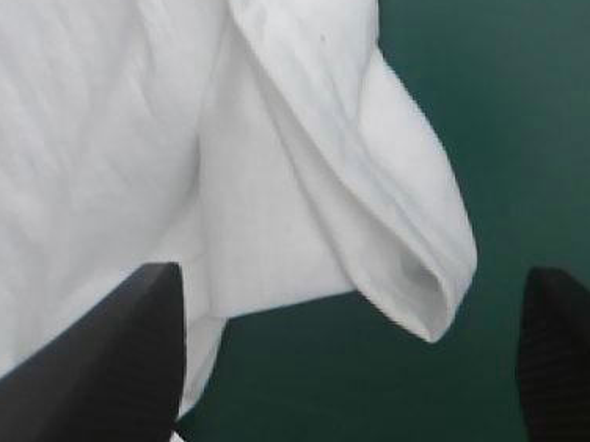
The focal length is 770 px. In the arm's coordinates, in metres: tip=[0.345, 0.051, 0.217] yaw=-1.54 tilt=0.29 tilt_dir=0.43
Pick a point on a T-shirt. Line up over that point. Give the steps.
T-shirt: pixel (393, 232)
Going straight down, the gripper lands at: (388, 190)
Gap right in the picture ≈ 0.001 m
Gap up in the picture ≈ -0.014 m
Picture right, in the arm's axes = (cos(yaw), sin(yaw)) = (cos(-1.54), sin(-1.54)) = (0.031, -1.000)
Picture up, in the arm's axes = (-sin(yaw), cos(yaw)) = (1.000, 0.031)
Move = gap right × picture right + gap up × picture up = 0.001 × (0.031, -1.000) + (-0.014) × (1.000, 0.031) = (-0.014, -0.001) m
New position = tip + move = (0.345, 0.051) + (-0.014, -0.001) = (0.331, 0.050) m
Length of the move = √((-0.014)² + (-0.001)²) = 0.014 m
Lined up to begin with (within 0.02 m)? 0.014 < 0.02, so yes
